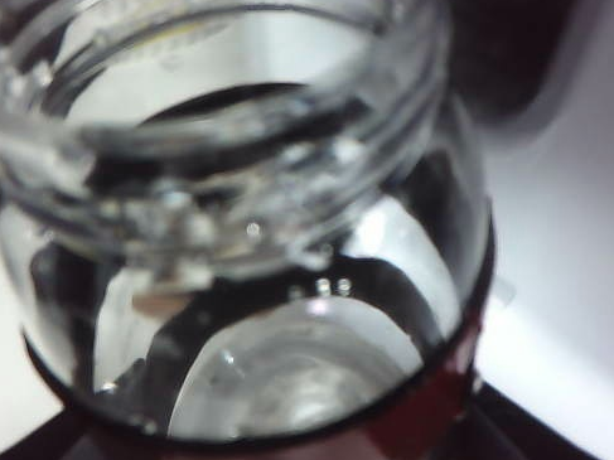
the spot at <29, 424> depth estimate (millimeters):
237
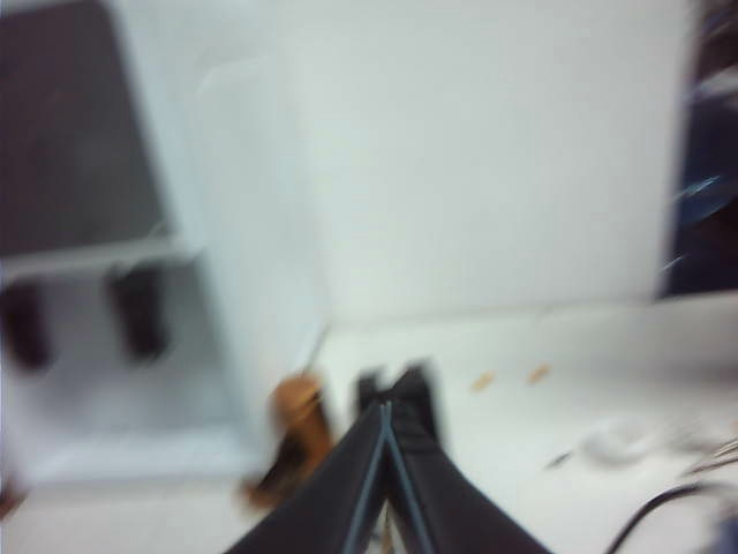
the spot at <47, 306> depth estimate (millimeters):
437
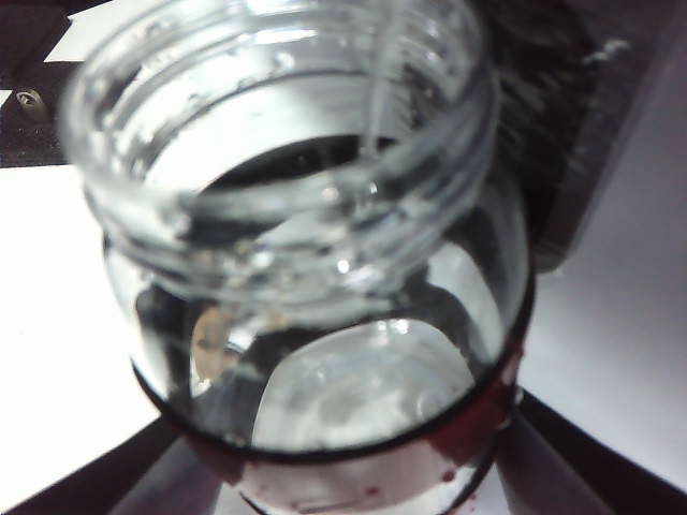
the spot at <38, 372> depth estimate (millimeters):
251
